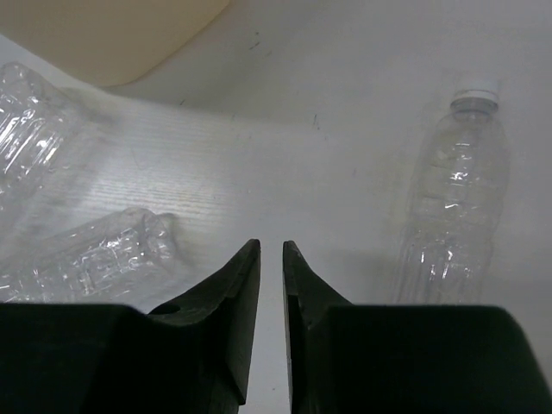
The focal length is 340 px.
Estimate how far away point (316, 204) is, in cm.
28.4
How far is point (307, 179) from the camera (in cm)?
28.5
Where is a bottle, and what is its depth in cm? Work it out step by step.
Location: (461, 176)
Endpoints: (411, 184), (502, 204)
Span in pixels = √((502 - 411)² + (204 - 184)²) = 93 px
Real span ≈ 7.8 cm
Distance = focal length × real span / span in pixels = 340 × 7.8 / 93 = 28.5 cm
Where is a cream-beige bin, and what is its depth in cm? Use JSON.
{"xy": [106, 42], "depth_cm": 23.6}
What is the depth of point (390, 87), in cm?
28.9
